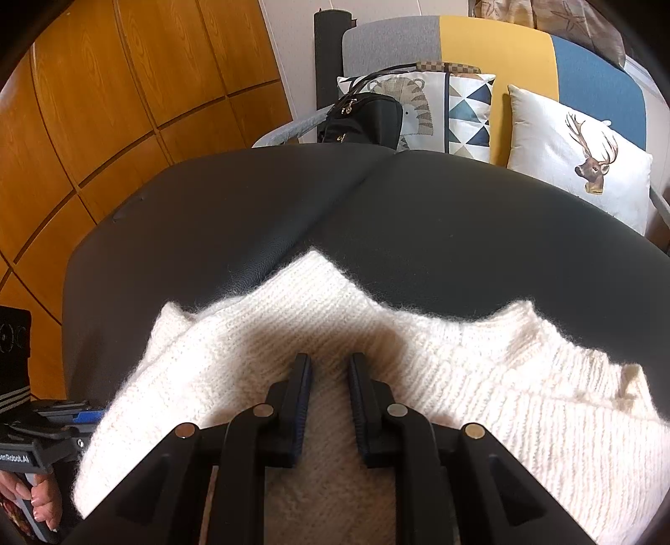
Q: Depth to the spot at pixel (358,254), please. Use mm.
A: The range from the camera to the spot at pixel (358,254) is 201 mm.
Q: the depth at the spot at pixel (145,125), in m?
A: Seen from the camera, the spot at pixel (145,125) lies at a depth of 0.635 m.
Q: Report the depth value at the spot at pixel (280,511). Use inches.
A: The estimated depth of the spot at pixel (280,511) from the camera is 2.8 in.
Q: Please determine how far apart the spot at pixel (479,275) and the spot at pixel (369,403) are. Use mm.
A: A straight line from the spot at pixel (479,275) to the spot at pixel (369,403) would be 136 mm long.
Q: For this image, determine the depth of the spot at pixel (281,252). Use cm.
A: In this image, the depth of the spot at pixel (281,252) is roughly 22.5 cm.
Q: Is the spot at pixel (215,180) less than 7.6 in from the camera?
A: No
